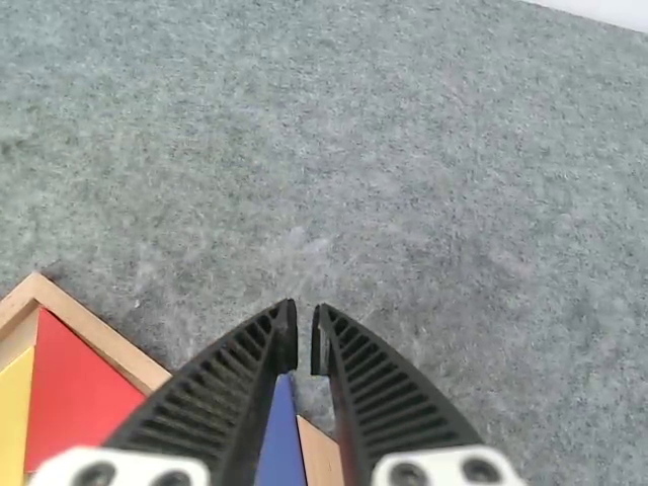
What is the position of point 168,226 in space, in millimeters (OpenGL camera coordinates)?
(-77, 6, -234)

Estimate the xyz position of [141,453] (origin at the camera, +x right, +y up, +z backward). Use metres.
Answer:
(-0.030, -0.036, -0.078)

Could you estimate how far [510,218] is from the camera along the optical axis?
0.268 meters

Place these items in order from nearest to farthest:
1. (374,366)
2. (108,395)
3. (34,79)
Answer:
(374,366) < (108,395) < (34,79)

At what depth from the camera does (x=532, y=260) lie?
259 millimetres

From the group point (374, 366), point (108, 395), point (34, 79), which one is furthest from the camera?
point (34, 79)

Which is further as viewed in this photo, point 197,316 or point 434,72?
point 434,72

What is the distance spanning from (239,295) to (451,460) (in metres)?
0.165

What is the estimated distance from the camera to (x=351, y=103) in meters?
0.283

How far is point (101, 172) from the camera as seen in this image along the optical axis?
0.239 metres

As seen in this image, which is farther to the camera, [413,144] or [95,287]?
[413,144]

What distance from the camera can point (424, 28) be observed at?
0.316 m

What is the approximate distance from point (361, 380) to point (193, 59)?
23.9 cm

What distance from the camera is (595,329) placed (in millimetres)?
248

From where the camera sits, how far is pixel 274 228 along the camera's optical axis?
243mm

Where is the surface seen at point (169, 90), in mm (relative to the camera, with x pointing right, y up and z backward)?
(-86, 85, -265)

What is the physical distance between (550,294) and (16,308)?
0.264 meters

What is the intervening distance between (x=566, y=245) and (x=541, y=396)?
3.50 inches

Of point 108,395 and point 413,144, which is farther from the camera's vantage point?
point 413,144

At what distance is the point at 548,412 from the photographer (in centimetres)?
22.7

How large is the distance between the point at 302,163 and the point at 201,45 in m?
0.099

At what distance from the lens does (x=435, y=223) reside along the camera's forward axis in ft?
0.852

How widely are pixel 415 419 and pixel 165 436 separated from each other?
0.046 meters
